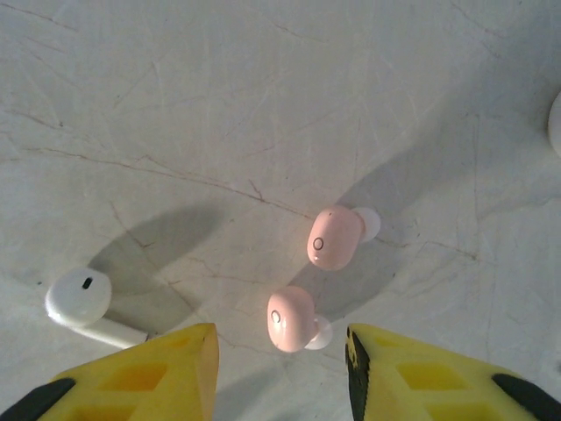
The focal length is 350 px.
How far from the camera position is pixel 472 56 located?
129 mm

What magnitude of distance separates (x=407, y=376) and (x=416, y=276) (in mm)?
75

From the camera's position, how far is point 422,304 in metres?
0.140

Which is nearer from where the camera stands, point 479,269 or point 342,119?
point 342,119

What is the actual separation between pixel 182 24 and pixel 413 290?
125mm

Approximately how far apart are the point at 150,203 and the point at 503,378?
95 mm

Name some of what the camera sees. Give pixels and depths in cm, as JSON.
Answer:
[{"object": "white earbud", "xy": [81, 300], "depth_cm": 9.3}]

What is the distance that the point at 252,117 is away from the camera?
10.8 centimetres

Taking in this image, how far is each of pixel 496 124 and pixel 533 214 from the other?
4.6 cm

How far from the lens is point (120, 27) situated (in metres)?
0.094

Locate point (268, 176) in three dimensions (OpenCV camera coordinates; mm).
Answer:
(-3, -11, 113)

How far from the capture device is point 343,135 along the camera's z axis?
0.118 metres

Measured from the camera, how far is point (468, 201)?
13.9 cm

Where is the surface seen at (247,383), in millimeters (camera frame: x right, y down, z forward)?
(-10, 61, 122)

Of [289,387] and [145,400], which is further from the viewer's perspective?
[289,387]

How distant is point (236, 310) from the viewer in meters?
0.117

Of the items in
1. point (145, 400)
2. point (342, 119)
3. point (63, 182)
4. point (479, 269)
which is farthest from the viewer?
point (479, 269)

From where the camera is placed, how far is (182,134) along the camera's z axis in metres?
0.103
